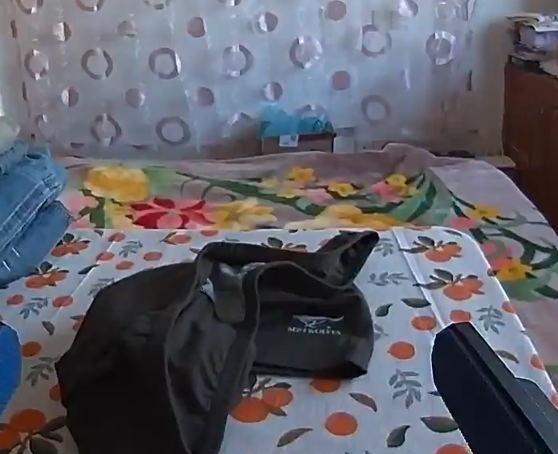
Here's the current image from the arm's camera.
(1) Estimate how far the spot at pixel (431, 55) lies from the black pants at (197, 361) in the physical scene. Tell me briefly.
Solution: It comes to 2.09 m.
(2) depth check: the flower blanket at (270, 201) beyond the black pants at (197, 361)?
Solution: Yes
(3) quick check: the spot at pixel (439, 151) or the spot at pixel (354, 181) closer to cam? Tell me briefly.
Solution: It's the spot at pixel (354, 181).
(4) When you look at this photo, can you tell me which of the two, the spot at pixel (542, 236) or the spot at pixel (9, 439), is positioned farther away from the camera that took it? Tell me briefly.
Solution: Farther: the spot at pixel (542, 236)
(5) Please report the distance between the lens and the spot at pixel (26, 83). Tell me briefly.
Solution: About 2.09 m.
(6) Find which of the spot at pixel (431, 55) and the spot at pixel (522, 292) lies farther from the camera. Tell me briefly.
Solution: That's the spot at pixel (431, 55).
